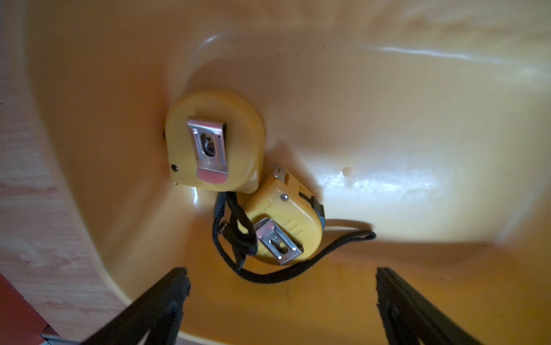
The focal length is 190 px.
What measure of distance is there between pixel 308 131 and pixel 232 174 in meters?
0.052

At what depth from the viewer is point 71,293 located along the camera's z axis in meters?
0.245

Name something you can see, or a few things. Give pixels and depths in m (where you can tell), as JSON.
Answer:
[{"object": "bright stamped-metal belt clip", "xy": [209, 146], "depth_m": 0.105}, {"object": "ribbed yellow tape measure", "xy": [283, 221], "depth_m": 0.117}, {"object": "black braided cord", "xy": [238, 239]}]

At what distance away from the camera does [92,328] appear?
10.85 inches

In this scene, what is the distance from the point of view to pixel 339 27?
0.097 metres

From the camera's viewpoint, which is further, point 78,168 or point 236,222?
point 236,222

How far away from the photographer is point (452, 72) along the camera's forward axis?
97 mm

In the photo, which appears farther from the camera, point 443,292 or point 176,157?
point 443,292

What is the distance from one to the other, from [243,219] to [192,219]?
6.4 centimetres

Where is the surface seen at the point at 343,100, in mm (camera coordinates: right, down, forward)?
(38, -36, 108)

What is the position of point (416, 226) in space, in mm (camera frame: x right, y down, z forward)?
(97, 37, 134)

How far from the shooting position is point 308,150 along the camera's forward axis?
0.403 ft

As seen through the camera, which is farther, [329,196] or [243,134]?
[329,196]

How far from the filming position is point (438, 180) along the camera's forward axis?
4.71 inches

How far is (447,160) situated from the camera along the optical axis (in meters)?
0.114

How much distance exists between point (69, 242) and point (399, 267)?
317 millimetres

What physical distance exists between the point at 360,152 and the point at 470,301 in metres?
0.117

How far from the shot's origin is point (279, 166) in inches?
4.88
